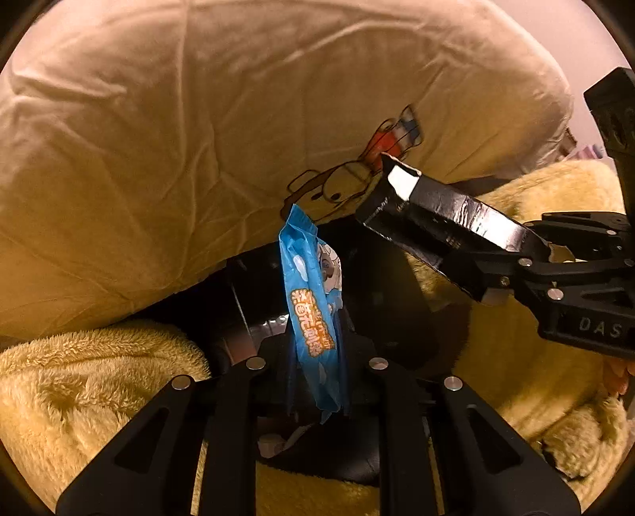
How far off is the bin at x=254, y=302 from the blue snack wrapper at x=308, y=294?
5.5 inches
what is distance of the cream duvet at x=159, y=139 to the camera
2.9 inches
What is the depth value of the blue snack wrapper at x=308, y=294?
3.9 inches
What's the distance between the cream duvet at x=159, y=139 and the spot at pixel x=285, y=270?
3.1 inches
